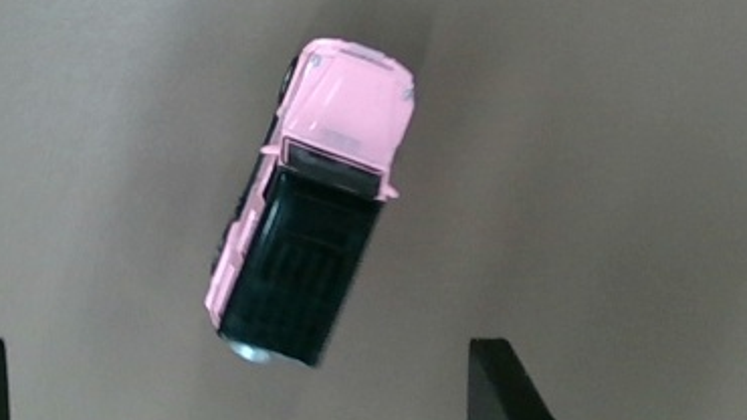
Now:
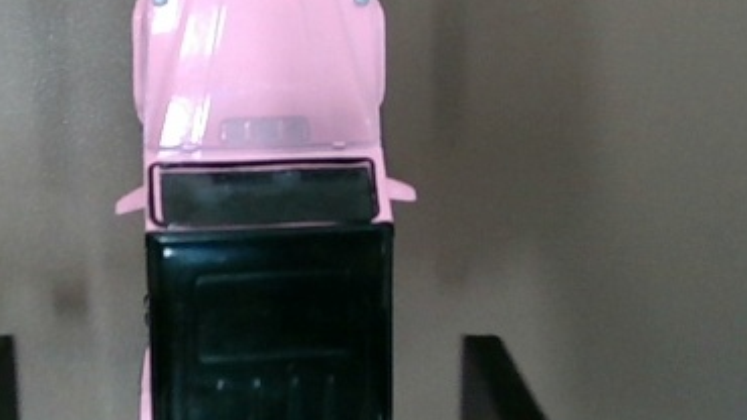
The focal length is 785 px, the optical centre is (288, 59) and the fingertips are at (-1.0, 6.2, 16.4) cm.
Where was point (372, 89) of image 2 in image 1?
[394, 140]
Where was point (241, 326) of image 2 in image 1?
[303, 220]
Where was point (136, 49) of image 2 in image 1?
[294, 80]
